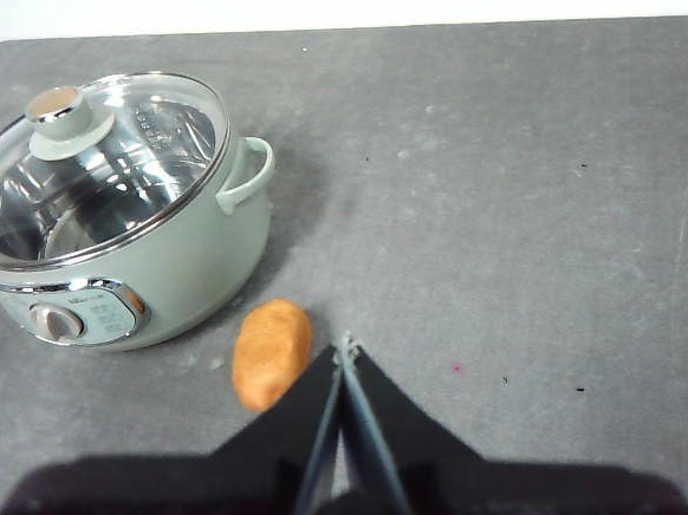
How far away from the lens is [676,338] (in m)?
0.402

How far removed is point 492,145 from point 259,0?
1.435ft

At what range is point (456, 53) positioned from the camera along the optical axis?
2.263 ft

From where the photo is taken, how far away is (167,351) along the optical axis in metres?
0.478

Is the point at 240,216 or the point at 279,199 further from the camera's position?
the point at 279,199

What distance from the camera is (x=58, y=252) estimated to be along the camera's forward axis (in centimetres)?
51.2

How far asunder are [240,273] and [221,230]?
5.3 cm

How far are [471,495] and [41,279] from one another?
409mm

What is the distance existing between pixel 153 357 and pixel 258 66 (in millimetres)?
457

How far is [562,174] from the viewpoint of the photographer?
0.527 metres

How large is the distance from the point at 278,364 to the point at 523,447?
18.2cm

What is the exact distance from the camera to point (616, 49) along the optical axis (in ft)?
2.084

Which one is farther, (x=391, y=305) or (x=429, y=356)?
(x=391, y=305)

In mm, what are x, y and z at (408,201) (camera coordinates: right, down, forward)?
(66, -57, 541)

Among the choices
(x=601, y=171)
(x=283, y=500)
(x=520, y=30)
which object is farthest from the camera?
(x=520, y=30)

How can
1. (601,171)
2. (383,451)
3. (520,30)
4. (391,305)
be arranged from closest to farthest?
1. (383,451)
2. (391,305)
3. (601,171)
4. (520,30)

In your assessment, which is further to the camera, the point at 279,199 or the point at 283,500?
the point at 279,199

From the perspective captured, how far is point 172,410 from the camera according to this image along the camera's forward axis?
440mm

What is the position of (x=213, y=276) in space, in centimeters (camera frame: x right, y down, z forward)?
(-11.0, 1.6, 44.8)

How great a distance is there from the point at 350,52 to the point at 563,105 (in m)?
0.300

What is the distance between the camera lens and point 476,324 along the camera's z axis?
1.442ft

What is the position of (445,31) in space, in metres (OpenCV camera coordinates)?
(0.138, -0.310, 0.728)

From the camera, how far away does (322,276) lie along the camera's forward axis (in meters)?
0.500
